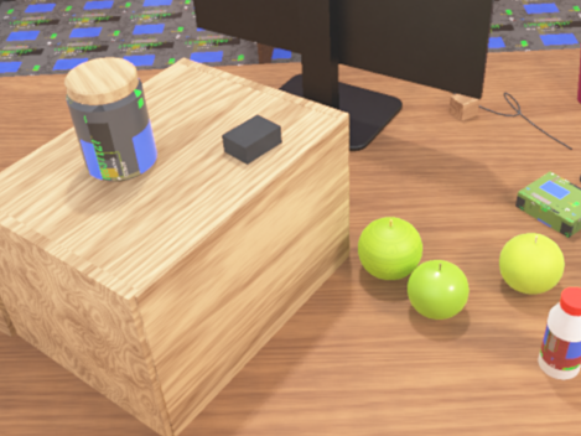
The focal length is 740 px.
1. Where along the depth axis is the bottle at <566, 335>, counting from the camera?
The bottle at <566, 335> sits about 31.0 in away.
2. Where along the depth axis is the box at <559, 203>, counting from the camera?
The box at <559, 203> sits about 40.0 in away.
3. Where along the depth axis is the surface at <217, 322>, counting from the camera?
The surface at <217, 322> sits about 31.0 in away.
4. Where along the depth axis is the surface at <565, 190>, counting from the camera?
The surface at <565, 190> sits about 40.8 in away.
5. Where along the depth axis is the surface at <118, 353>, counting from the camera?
The surface at <118, 353> sits about 29.4 in away.
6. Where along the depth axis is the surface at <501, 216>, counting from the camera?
The surface at <501, 216> sits about 41.2 in away.
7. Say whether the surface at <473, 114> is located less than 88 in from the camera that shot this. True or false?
true
